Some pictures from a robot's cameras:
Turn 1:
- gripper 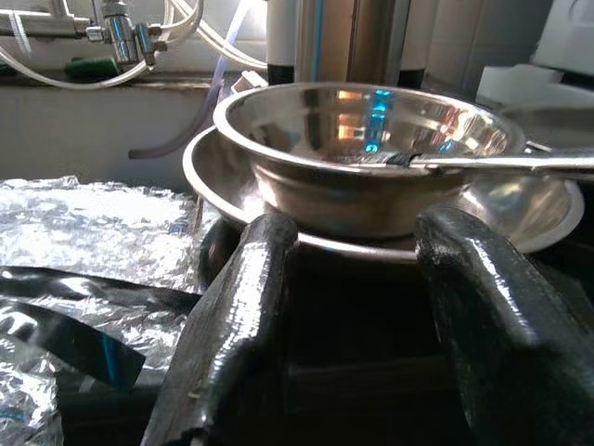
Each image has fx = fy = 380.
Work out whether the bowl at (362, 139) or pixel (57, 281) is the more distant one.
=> bowl at (362, 139)
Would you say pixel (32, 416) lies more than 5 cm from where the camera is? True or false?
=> True
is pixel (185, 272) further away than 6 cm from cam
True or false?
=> True
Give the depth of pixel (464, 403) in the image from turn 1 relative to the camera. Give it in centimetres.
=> 7.1
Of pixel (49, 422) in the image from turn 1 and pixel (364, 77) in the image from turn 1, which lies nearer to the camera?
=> pixel (49, 422) in the image from turn 1
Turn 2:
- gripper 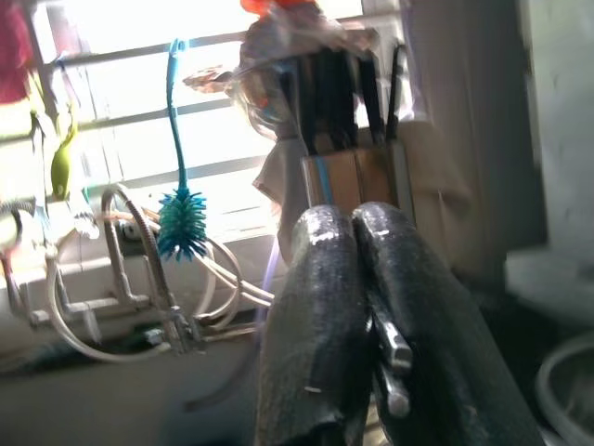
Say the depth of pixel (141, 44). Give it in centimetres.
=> 58.4
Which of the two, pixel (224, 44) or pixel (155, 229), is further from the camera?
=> pixel (224, 44)
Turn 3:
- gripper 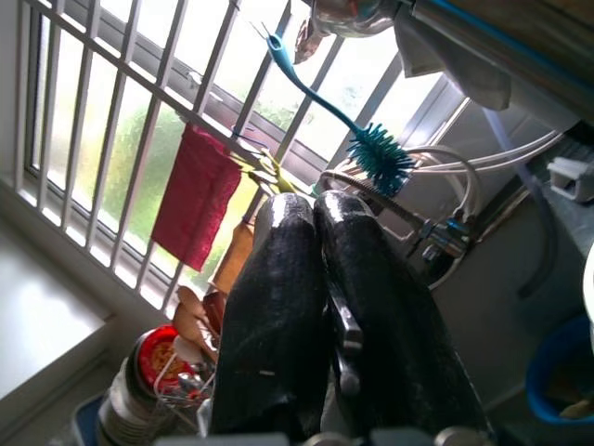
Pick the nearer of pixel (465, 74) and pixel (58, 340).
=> pixel (465, 74)
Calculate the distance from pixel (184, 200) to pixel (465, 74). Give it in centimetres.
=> 65.3
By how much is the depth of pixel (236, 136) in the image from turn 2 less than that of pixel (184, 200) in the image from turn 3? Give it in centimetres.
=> 24.3
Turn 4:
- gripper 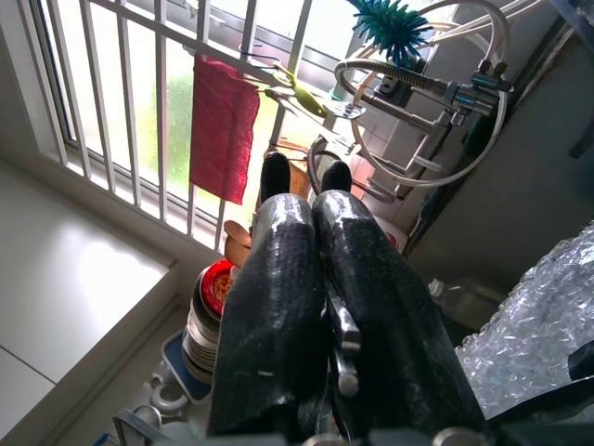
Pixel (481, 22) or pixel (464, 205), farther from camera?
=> pixel (464, 205)
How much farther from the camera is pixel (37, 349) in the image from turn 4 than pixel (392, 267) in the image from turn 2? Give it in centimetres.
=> 87.9
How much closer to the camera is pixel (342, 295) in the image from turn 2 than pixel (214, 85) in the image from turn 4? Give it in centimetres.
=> 72.7
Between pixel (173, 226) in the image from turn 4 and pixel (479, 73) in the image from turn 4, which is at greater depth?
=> pixel (173, 226) in the image from turn 4
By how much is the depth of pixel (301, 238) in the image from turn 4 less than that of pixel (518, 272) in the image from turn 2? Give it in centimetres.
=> 45.5
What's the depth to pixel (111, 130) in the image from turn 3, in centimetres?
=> 88.9
